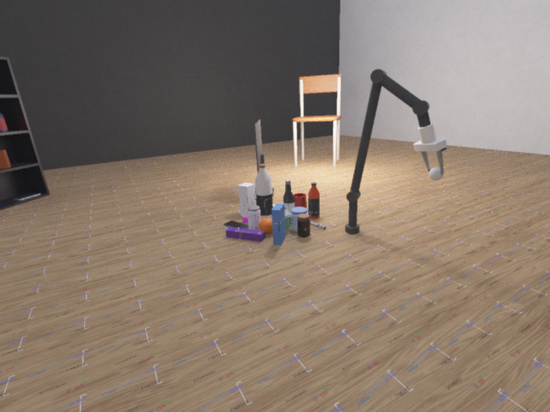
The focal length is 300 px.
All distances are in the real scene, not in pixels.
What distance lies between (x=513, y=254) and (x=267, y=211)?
1.08m

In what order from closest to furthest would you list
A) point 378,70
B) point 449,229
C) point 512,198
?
point 378,70 → point 449,229 → point 512,198

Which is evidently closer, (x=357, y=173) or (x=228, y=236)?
(x=357, y=173)

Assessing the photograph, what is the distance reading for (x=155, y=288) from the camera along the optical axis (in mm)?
1099

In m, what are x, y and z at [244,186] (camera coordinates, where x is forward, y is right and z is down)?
(1.684, -0.169, -0.107)

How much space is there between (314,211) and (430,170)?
613 millimetres

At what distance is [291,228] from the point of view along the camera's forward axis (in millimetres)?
1530

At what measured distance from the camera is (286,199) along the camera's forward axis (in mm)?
1573

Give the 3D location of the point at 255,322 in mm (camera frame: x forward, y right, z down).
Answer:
(905, -58, 347)

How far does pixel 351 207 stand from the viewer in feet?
4.68

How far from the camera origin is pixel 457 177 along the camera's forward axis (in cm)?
234.4

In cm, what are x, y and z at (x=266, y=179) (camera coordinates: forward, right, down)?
(158.1, -4.2, -13.6)

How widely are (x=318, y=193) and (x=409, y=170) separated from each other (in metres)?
1.40

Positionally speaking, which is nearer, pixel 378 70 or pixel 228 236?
pixel 378 70

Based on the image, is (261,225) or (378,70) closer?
(378,70)

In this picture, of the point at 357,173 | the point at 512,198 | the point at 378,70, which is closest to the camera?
the point at 378,70

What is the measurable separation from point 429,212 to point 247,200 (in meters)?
1.01

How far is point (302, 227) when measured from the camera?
1.43 metres

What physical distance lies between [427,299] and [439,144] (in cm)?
56.1

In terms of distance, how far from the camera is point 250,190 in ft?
5.59

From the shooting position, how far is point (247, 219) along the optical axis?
1.66 m

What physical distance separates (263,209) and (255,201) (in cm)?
14.6

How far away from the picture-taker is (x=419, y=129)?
1156 millimetres
